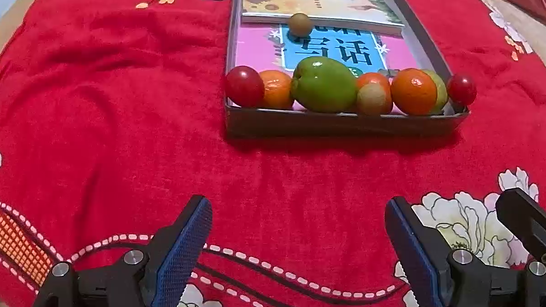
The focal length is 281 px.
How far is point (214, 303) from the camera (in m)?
0.151
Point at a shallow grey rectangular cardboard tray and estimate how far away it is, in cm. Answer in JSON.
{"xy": [343, 126], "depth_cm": 22.3}
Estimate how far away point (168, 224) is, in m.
0.169
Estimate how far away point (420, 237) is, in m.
0.083
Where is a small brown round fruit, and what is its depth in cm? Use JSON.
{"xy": [300, 25], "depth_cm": 28.1}
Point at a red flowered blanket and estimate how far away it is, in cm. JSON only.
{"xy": [103, 87], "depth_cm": 22.1}
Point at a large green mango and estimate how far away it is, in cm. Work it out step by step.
Pixel: (324, 85)
Edges: (291, 81), (357, 88)
Size in the image = sqrt((357 - 291)^2 + (88 - 81)^2) = 66 px
True size ≈ 4.9 cm
Distance = focal length * true size / size in the image = 281 * 4.9 / 66 = 20.9 cm
